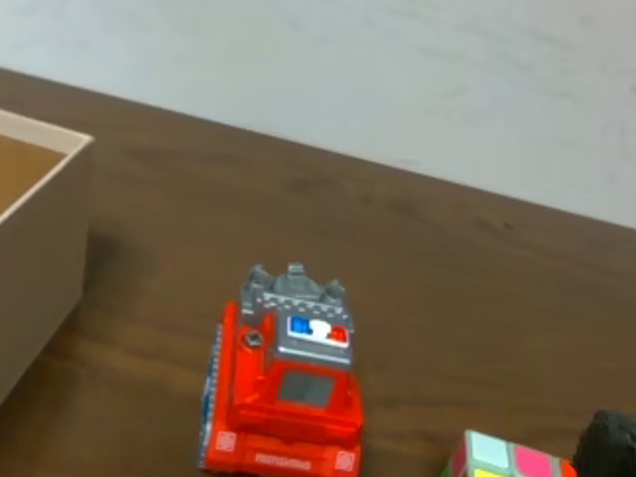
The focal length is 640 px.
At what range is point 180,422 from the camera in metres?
0.30

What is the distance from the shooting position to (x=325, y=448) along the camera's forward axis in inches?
11.26

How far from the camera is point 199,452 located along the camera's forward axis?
293 mm

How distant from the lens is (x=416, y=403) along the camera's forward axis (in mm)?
359

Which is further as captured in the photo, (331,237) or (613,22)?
(613,22)

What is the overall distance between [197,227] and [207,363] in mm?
132

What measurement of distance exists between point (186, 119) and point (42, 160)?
292 mm

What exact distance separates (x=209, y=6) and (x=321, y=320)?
384 mm

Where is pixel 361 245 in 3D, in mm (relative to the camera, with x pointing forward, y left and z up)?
(486, -31, -5)

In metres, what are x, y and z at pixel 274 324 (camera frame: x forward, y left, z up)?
(0.262, 0.018, -0.035)

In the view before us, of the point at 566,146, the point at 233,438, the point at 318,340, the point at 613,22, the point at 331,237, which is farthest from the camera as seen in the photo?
the point at 566,146

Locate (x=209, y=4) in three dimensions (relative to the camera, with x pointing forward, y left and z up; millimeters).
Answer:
(548, 95, 204)

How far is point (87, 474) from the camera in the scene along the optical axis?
0.878 ft

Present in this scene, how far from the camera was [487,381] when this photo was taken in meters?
0.39

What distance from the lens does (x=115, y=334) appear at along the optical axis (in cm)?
34.1

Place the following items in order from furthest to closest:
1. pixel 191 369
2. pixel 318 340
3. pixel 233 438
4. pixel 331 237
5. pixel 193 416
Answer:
pixel 331 237 → pixel 191 369 → pixel 193 416 → pixel 233 438 → pixel 318 340

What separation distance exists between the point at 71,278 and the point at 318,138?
331 mm

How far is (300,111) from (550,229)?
0.25 m

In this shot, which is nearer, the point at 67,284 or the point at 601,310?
the point at 67,284

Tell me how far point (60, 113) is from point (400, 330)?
347 millimetres

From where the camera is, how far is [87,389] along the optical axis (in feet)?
1.00

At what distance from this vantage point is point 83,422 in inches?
11.36

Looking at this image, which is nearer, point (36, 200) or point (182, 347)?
point (36, 200)
